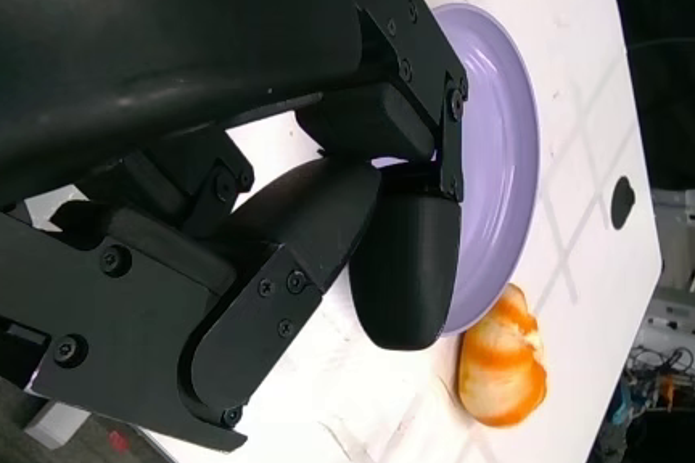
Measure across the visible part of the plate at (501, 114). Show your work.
Real size: about 20.1 cm
Edge pixels: (484, 12), (493, 305)
Size in pixels = sqrt((493 - 484)^2 + (305 - 12)^2) = 293 px
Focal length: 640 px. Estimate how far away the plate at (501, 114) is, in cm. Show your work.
Depth = focal length * real size / size in pixels = 640 * 20.1 / 293 = 43.9 cm
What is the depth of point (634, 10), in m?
0.892
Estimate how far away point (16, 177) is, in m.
0.063
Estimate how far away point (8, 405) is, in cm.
94.2
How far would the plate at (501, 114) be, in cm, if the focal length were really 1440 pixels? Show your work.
Depth = focal length * real size / size in pixels = 1440 * 20.1 / 293 = 98.8 cm
